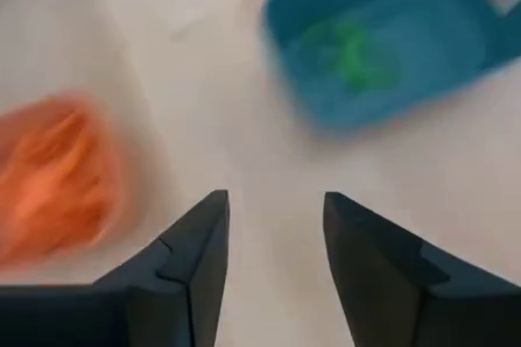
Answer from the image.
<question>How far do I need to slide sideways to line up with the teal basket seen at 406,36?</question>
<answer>About 10.7 cm to the right.</answer>
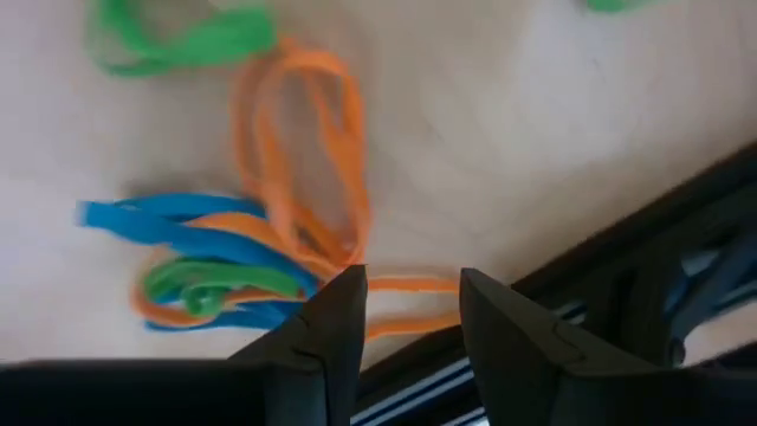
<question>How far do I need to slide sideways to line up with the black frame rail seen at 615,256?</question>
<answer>About 7.6 cm to the right.</answer>
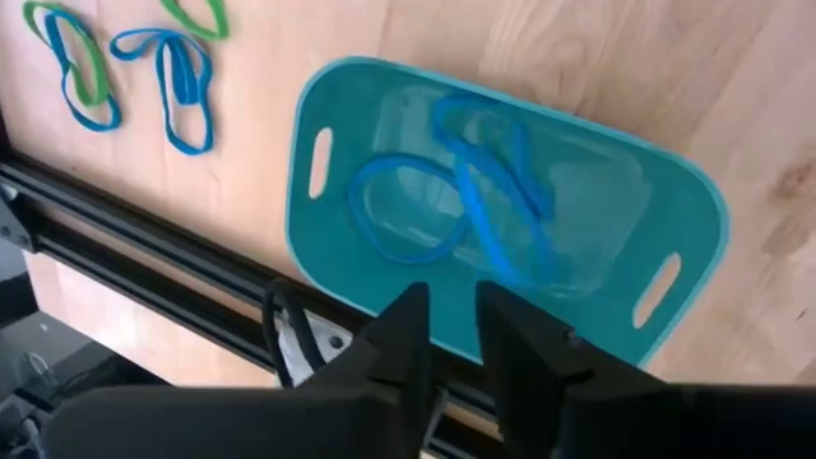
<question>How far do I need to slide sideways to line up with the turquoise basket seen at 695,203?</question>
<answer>About 8.1 cm to the right.</answer>
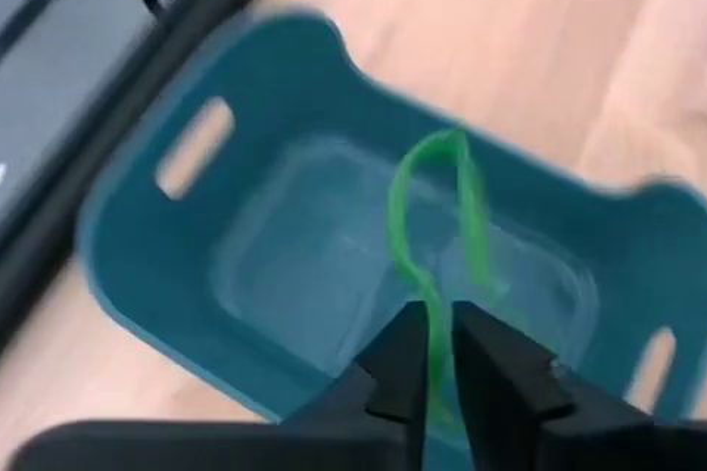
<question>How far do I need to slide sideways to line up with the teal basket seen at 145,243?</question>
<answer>About 8.3 cm to the left.</answer>
